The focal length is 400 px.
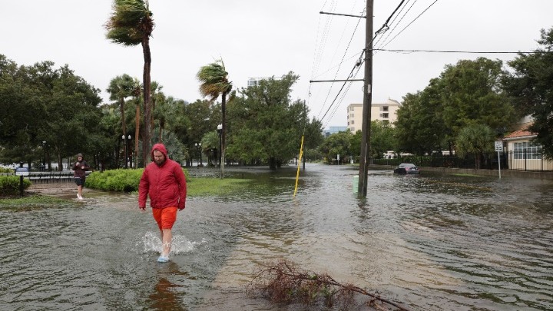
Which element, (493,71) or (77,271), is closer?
(77,271)

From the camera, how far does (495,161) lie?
38906 mm

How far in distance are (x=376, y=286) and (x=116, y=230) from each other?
19.1 ft

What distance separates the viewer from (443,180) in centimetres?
2872

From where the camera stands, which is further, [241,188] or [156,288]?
[241,188]

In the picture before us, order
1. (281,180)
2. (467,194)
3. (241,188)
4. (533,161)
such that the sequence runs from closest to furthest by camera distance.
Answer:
(467,194), (241,188), (281,180), (533,161)

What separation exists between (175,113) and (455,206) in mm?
42765

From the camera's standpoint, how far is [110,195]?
16359 millimetres

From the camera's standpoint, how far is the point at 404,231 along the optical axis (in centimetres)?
848

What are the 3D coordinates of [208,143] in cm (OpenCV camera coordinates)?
(-1202, -217, 7006)

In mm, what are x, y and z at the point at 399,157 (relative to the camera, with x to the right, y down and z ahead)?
(20736, 258, 66625)

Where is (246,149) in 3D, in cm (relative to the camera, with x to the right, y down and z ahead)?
(-357, -74, 4788)

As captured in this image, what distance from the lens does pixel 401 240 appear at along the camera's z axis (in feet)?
24.6

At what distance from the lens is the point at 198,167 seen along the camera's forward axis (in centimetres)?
7556

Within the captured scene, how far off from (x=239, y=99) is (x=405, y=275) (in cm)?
4673

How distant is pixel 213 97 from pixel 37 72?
28.9m

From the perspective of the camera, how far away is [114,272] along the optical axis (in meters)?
5.24

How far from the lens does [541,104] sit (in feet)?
83.1

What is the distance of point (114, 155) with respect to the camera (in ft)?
231

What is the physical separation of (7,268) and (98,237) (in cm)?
212

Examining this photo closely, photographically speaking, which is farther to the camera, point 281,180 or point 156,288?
point 281,180

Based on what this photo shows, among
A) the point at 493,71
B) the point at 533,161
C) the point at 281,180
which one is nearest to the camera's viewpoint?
the point at 281,180

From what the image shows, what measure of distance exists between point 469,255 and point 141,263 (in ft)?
16.6
